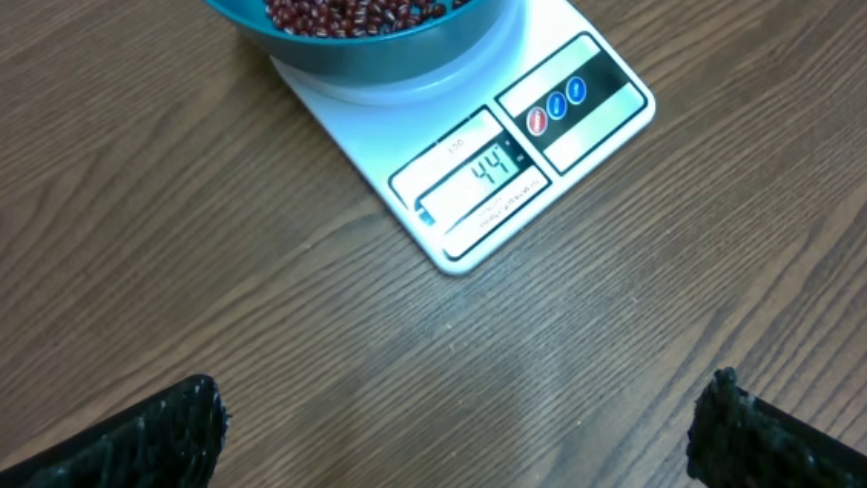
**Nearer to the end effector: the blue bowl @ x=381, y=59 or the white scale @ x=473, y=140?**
the blue bowl

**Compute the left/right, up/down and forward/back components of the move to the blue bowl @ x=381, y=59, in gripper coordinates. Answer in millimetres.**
left by 35mm; up by 45mm; forward by 144mm

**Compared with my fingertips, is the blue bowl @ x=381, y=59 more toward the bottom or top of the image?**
top

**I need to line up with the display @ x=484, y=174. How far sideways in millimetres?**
right by 9mm

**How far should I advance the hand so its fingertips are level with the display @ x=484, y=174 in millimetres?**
175mm

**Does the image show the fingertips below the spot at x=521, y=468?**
no

